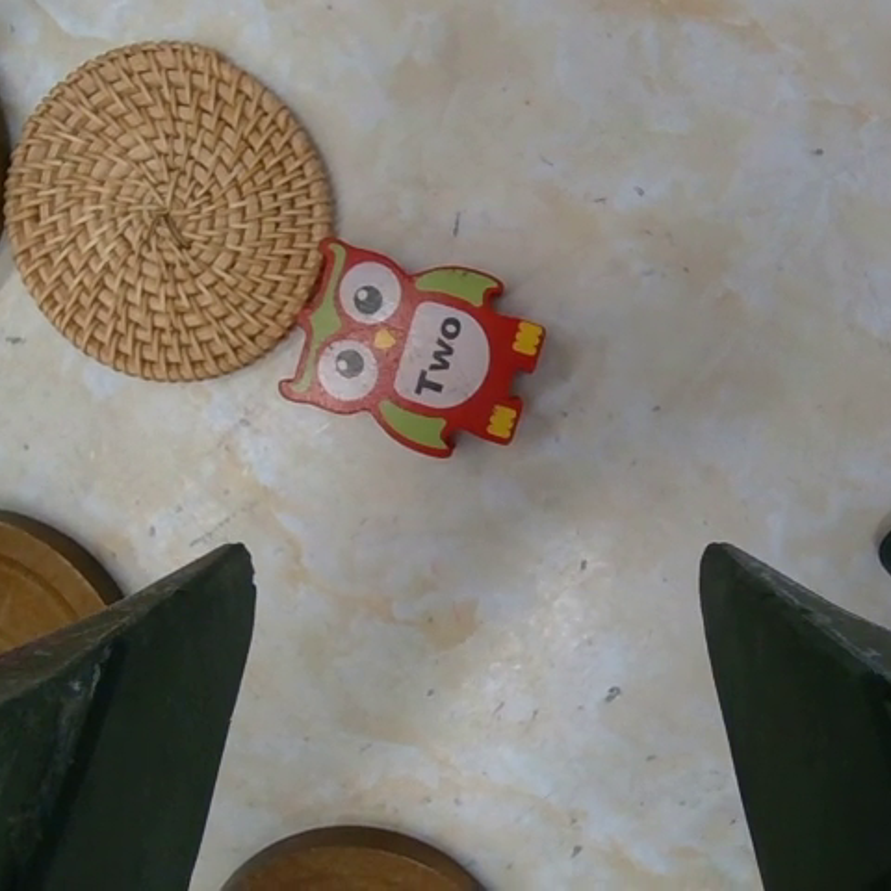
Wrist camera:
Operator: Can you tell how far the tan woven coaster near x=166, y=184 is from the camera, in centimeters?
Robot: Estimated at 24.0 cm.
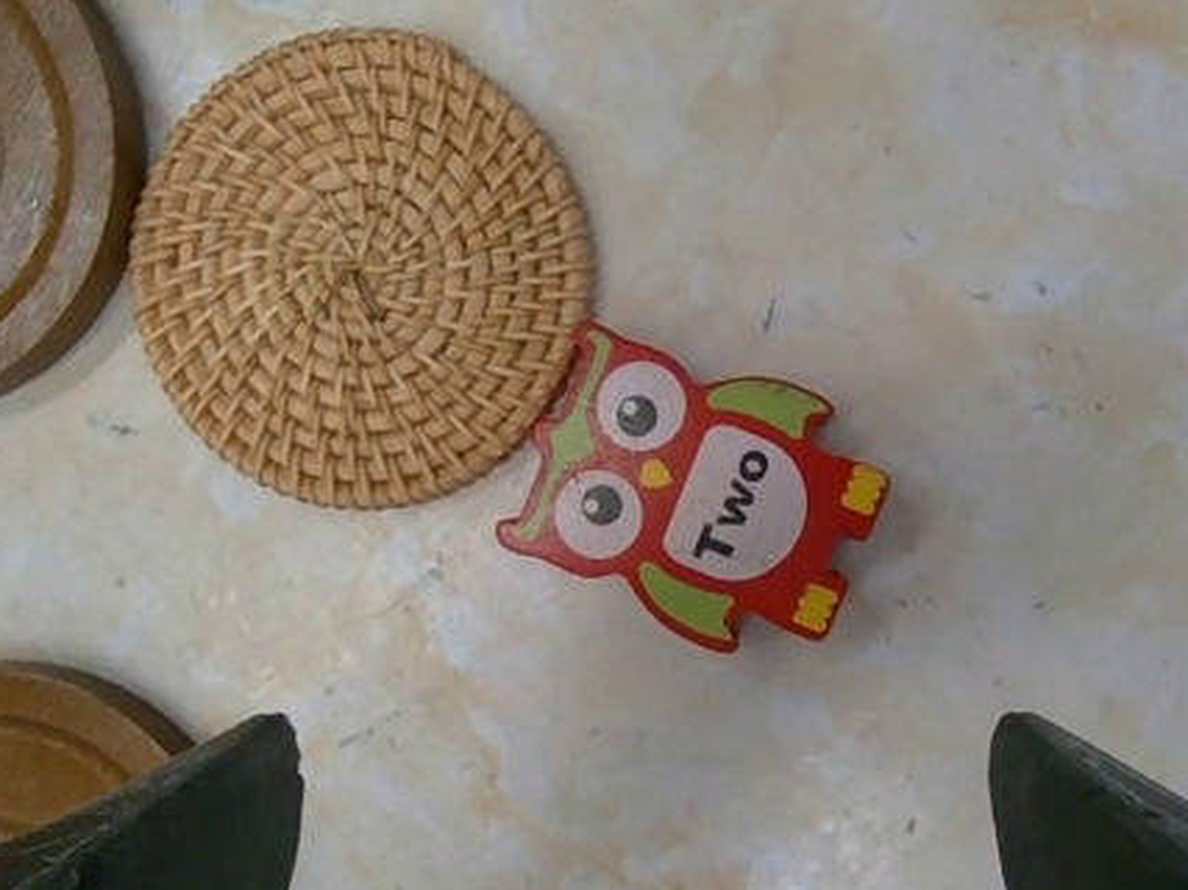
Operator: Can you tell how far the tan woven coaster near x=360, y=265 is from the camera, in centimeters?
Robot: Estimated at 25.2 cm.
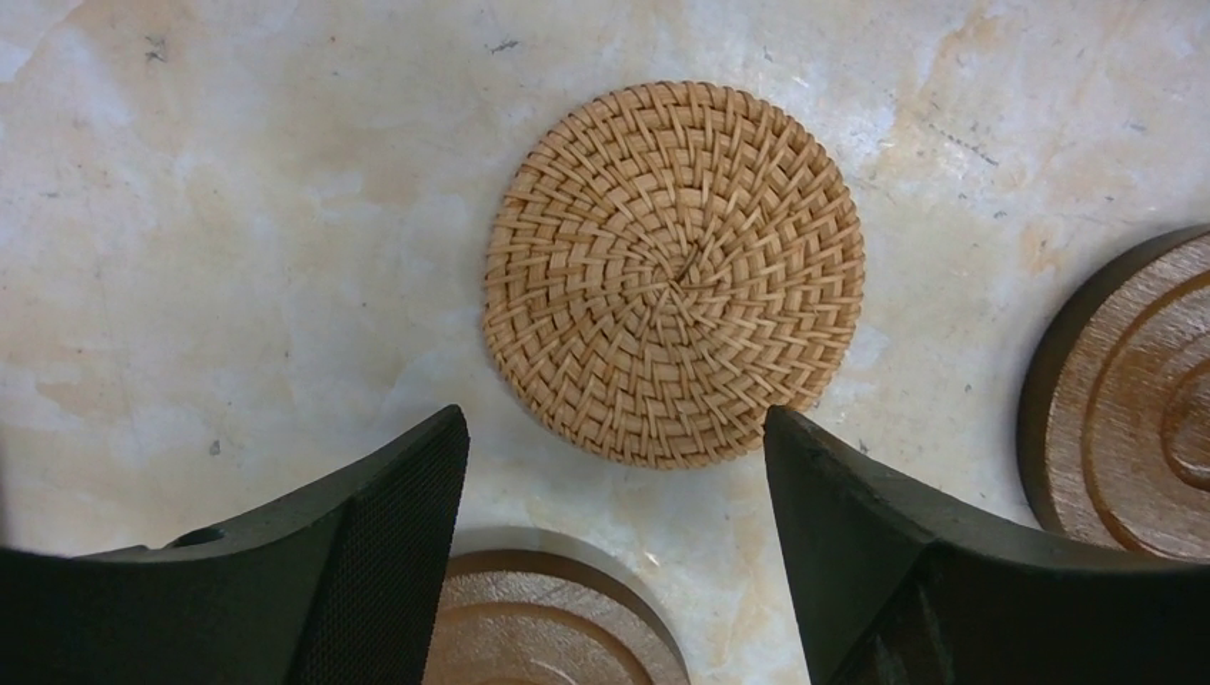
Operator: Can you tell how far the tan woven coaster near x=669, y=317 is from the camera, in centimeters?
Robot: Estimated at 16.0 cm.
